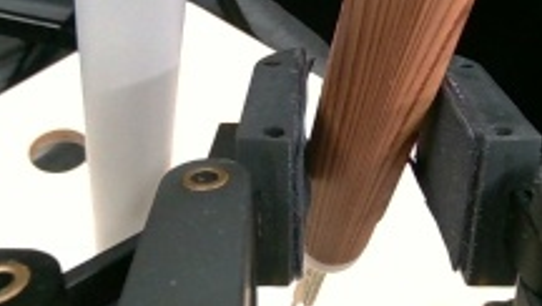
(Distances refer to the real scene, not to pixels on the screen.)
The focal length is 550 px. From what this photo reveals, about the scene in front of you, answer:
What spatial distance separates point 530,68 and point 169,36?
1.275 metres

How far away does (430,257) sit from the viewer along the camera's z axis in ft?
1.583

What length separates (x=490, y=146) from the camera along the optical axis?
7.8cm

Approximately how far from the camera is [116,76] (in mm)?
103

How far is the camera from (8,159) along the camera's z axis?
47.3 cm

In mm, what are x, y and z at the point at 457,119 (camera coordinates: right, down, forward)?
(30, -5, 86)

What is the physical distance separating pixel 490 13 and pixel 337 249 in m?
1.201

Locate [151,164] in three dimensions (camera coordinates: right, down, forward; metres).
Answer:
(-0.026, 0.002, 0.124)

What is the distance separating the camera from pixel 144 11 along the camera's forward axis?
92 millimetres

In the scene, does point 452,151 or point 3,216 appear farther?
point 3,216

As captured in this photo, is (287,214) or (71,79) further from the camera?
(71,79)

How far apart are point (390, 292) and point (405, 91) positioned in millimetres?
394

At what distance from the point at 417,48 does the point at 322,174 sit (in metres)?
0.035

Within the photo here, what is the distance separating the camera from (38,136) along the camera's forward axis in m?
0.493

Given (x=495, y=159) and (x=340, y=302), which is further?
(x=340, y=302)

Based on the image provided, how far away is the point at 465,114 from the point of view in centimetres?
8.5

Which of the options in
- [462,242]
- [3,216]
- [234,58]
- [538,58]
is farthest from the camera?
[538,58]

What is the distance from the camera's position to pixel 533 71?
1.197 m

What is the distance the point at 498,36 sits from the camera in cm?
119.5

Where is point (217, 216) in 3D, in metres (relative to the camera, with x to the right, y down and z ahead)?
(-0.006, 0.008, 0.070)

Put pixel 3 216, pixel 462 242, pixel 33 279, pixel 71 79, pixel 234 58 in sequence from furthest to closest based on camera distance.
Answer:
pixel 234 58 > pixel 71 79 > pixel 3 216 > pixel 462 242 > pixel 33 279

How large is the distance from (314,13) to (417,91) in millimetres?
1525

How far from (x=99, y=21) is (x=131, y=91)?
0.052 ft
